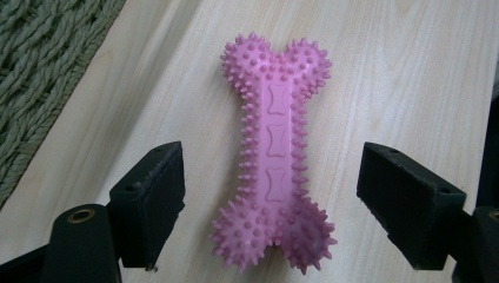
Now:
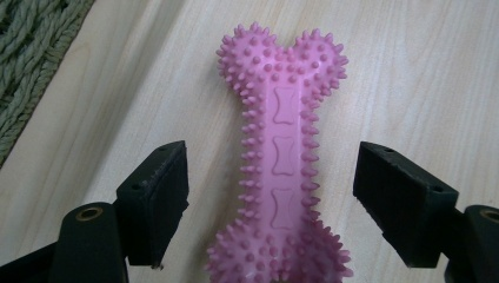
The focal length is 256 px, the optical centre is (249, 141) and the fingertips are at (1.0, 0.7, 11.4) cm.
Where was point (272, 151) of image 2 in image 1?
[266, 136]
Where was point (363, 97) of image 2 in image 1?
[347, 96]
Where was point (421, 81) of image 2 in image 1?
[399, 83]
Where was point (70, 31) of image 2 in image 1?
[96, 40]
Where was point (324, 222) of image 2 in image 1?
[312, 200]
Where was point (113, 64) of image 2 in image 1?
[132, 68]
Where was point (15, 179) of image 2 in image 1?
[46, 165]
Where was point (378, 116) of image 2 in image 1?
[361, 112]
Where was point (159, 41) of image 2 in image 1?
[171, 49]
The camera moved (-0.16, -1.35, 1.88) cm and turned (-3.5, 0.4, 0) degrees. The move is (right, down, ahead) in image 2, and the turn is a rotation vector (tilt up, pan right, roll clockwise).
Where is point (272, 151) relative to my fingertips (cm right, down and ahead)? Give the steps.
Same point in image 1: (266, 136)
Lens distortion: small
With the camera's turn undone = (266, 136) rotated by (3.5, -0.4, 0) degrees = (264, 120)
Shift in y = 120 - 151 = -31 px
Pixels from centre = 120 - 141 = -21 px
Depth = (focal length * move down - pixels from centre * move ahead) / shift = (256 * (-1.35) - (-21) * 1.88) / (-31) = (-345.6 - (-39.48)) / (-31) = -306.12 / (-31) = 9.9 cm
Right of the camera = (x - centre x) * depth / focal length = (272 - 249) * 9.9 / 256 = 0.9 cm
Down from the camera = (y - centre y) * depth / focal length = (151 - 141) * 9.9 / 256 = 0.4 cm
From the fingertips = (right, down, depth) - fingertips = (0.9, 0.4, 9.9) - (1.0, 0.7, 11.4) = (-0.1, -0.3, -1.5) cm
Between the fingers? yes
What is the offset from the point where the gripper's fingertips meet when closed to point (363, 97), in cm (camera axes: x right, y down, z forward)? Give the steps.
Same point in image 1: (347, 96)
Lens distortion: small
With the camera's turn undone = (347, 96) rotated by (3.5, -0.4, 0) degrees = (346, 80)
Shift in x = 346 - 363 = -17 px
Pixels from centre = 346 - 249 = 97 px
Depth = (focal length * move right - pixels from centre * move ahead) / shift = (256 * (-0.16) - 97 * 1.88) / (-17) = (-40.96 - 182.36) / (-17) = -223.32 / (-17) = 13.1 cm
Right of the camera = (x - centre x) * depth / focal length = (363 - 249) * 13.1 / 256 = 5.8 cm
Down from the camera = (y - centre y) * depth / focal length = (97 - 141) * 13.1 / 256 = -2.3 cm
From the fingertips = (right, down, depth) - fingertips = (5.8, -2.3, 13.1) - (1.0, 0.7, 11.4) = (4.8, -3.0, 1.7) cm
Between the fingers? no
